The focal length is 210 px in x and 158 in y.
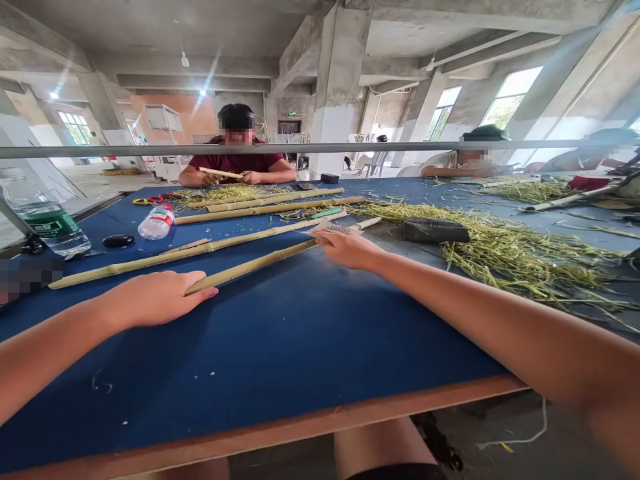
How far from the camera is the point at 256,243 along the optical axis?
0.469 meters

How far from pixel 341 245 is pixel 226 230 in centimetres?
32.2

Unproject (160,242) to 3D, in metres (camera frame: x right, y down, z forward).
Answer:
(-0.384, 0.009, 0.435)

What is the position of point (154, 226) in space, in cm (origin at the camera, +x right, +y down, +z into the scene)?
(-40.1, -4.4, 43.4)

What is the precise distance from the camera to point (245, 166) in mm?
1161

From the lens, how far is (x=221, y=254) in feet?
1.368

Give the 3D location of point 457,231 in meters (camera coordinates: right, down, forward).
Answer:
(0.306, -0.027, 0.569)

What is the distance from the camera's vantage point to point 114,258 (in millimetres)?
362

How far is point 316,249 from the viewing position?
45.0 centimetres

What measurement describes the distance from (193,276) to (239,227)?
0.300m

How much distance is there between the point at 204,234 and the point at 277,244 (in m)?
0.200

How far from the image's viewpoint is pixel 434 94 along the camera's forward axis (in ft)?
20.127

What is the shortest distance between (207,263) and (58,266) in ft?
0.938

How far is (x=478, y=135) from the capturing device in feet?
5.235

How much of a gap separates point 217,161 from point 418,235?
114.0 centimetres

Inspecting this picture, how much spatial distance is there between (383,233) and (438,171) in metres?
1.228

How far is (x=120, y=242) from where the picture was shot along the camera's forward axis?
0.402 m

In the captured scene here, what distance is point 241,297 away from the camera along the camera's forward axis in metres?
0.307
